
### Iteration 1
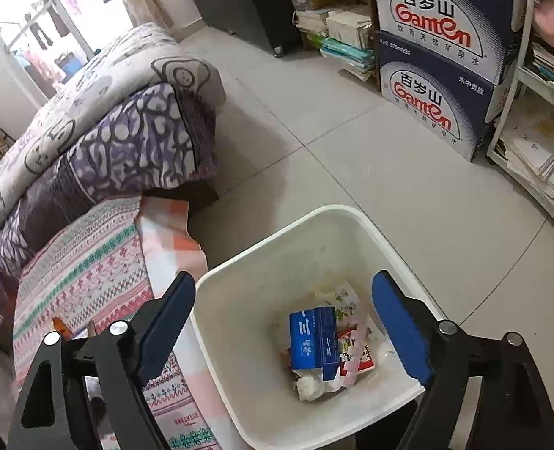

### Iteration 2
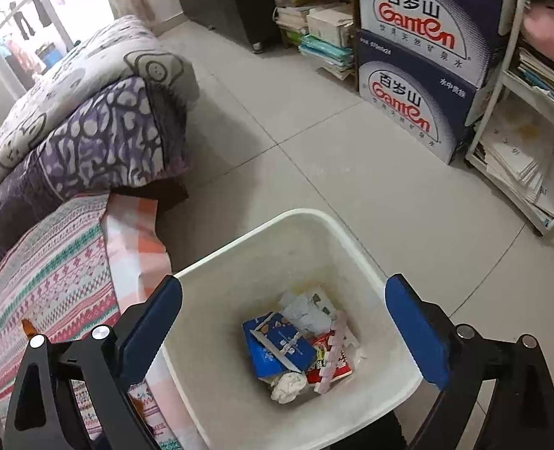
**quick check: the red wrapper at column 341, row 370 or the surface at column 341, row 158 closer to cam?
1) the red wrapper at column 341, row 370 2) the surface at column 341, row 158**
1

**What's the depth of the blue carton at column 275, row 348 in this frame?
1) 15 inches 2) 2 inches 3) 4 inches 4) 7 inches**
1

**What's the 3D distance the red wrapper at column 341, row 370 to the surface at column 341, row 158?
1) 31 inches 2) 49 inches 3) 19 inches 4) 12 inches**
3

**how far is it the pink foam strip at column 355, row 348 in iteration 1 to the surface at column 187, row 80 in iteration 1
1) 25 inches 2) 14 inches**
1

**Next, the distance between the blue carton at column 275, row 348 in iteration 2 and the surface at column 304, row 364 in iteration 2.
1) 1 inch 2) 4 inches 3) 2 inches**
3

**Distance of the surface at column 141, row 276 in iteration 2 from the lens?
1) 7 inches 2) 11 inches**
2

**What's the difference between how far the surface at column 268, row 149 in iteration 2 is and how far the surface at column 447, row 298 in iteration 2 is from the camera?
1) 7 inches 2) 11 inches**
2

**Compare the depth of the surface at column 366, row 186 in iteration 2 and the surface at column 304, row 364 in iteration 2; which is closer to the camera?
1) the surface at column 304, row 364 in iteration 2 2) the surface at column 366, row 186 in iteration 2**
1

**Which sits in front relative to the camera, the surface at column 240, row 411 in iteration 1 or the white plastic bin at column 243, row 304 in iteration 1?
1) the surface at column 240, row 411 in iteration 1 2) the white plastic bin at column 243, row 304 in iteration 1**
1

